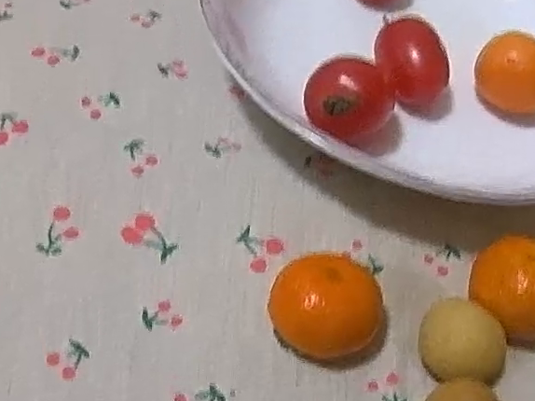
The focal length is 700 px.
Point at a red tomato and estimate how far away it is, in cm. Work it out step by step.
Location: (346, 96)
Opposite edges: (325, 62), (368, 134)
Size in the image = √((368 − 325)² + (134 − 62)²) = 84 px
Actual size ≈ 2.8 cm
Depth = focal length × actual size ÷ size in the image = 700 × 2.8 ÷ 84 = 23.3 cm
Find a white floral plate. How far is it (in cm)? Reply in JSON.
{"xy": [278, 4], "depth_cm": 27.5}
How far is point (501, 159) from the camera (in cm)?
25.8
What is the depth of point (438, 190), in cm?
20.8
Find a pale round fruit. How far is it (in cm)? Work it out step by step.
Location: (459, 340)
Opposite edges: (418, 337), (506, 342)
Size in the image = √((506 − 418)² + (342 − 337)²) = 88 px
Actual size ≈ 2.7 cm
Depth = focal length × actual size ÷ size in the image = 700 × 2.7 ÷ 88 = 21.5 cm
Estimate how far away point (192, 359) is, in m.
0.20
